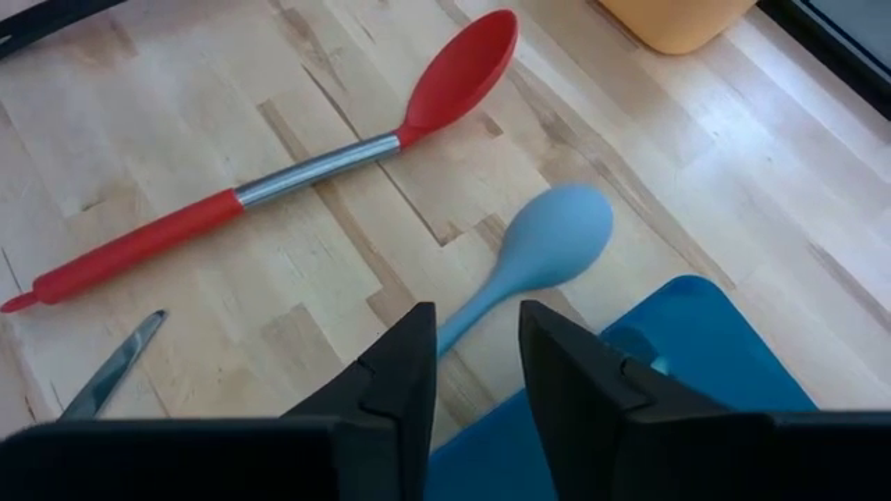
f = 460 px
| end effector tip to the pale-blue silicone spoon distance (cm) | 18.9 |
